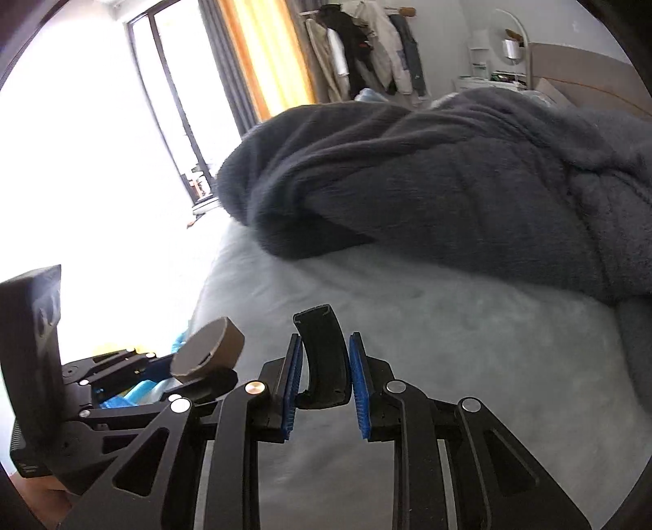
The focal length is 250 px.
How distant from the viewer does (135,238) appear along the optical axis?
48.43 inches

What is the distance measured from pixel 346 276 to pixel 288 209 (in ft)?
0.338

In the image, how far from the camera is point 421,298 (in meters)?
0.243

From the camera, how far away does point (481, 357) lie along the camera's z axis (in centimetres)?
17.4

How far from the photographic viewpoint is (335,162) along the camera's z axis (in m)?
0.250

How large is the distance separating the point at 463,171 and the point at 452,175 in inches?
0.64

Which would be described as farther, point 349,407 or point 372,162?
point 372,162

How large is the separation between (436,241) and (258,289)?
22.0cm

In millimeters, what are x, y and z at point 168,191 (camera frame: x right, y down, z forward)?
(-1339, -718, 1749)

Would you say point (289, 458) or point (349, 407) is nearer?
point (289, 458)

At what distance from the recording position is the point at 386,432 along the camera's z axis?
64 millimetres

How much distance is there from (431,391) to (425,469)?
0.469 feet

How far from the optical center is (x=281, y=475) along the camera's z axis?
0.437 feet

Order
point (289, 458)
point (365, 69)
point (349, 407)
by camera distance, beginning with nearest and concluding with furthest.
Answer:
point (289, 458) → point (349, 407) → point (365, 69)

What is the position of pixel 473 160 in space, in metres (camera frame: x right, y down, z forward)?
(0.164, -0.128, 0.221)

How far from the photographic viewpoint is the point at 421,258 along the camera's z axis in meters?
0.289

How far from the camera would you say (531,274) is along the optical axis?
0.651ft

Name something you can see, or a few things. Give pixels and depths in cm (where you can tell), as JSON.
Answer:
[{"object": "clothes rack", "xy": [367, 45]}, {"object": "curved black plastic strip", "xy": [322, 359], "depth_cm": 10.6}, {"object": "yellow curtain", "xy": [269, 53]}]
